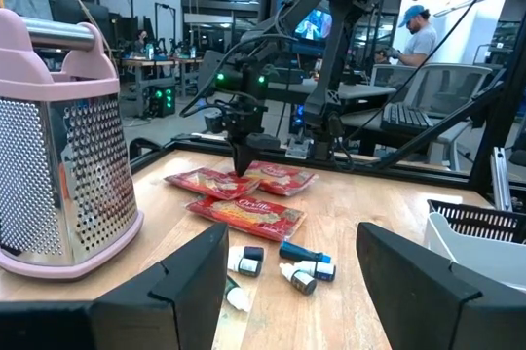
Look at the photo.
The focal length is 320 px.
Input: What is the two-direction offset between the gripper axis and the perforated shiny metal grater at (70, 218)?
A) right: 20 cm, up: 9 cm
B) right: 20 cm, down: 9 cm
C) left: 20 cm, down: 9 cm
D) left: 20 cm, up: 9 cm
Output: C) left: 20 cm, down: 9 cm
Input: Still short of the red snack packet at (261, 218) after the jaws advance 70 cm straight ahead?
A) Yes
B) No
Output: B) No
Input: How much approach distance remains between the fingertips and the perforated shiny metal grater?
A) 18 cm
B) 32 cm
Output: A) 18 cm
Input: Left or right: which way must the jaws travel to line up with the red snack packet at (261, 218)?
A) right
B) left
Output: B) left
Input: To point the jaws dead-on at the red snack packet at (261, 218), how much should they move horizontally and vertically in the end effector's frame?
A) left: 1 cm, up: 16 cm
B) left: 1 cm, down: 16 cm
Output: B) left: 1 cm, down: 16 cm
